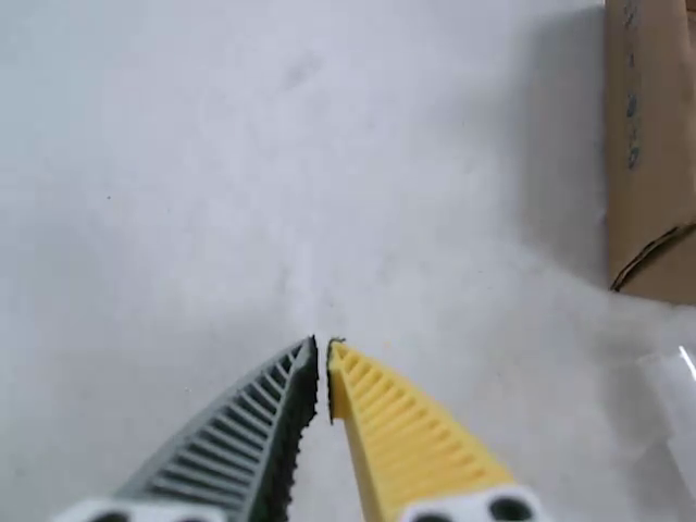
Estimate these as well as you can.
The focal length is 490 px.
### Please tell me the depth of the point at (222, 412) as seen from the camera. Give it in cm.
9.7

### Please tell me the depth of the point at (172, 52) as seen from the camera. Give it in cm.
23.6

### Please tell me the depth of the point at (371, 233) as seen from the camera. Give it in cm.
19.0

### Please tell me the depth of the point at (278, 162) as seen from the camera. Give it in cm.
20.6

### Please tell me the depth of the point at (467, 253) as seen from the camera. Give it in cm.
18.5

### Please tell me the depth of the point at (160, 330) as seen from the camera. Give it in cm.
17.4

